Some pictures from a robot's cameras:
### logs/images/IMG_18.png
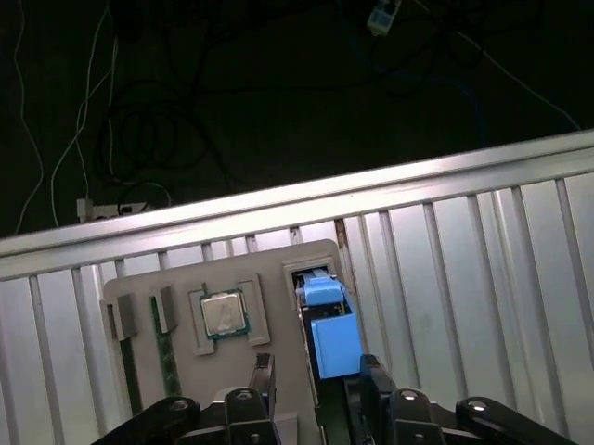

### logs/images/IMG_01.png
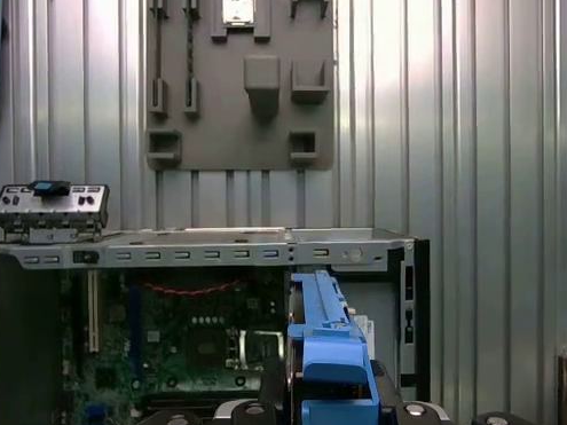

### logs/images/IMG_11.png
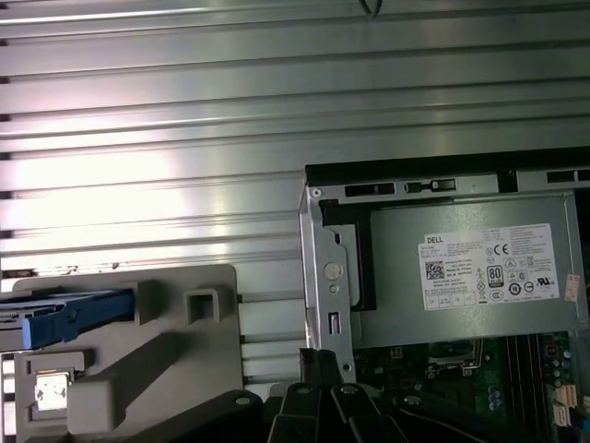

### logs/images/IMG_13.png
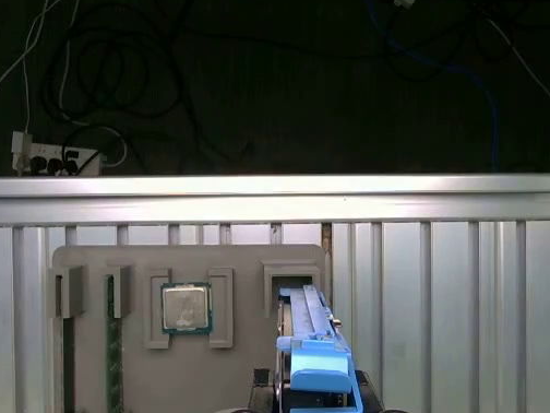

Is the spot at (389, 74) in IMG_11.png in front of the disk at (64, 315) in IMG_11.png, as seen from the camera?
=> no
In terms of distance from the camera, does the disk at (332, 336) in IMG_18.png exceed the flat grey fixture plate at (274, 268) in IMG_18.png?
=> no
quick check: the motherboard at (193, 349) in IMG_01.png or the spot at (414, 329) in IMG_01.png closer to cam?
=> spot at (414, 329) in IMG_01.png
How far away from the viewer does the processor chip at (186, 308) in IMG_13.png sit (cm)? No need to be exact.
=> 32
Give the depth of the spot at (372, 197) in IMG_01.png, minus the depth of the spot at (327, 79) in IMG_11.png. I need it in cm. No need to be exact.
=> 14
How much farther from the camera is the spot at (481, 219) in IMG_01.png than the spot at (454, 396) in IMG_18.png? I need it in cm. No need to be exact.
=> 20
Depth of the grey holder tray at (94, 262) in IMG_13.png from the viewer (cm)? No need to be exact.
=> 33
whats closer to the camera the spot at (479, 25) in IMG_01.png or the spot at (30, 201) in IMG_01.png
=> spot at (30, 201) in IMG_01.png
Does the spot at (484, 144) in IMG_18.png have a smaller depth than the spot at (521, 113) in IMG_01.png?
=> no
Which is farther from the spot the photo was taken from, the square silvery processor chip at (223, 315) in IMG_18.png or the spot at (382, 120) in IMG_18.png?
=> spot at (382, 120) in IMG_18.png
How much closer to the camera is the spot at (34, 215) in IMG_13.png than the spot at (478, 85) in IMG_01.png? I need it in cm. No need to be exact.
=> 17
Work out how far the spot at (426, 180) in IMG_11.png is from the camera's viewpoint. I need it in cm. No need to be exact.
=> 20
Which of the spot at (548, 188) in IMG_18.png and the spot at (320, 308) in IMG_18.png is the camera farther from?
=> spot at (548, 188) in IMG_18.png
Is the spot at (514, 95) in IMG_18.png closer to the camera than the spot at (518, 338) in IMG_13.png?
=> no
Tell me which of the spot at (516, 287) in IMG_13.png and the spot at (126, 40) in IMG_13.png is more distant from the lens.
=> spot at (126, 40) in IMG_13.png
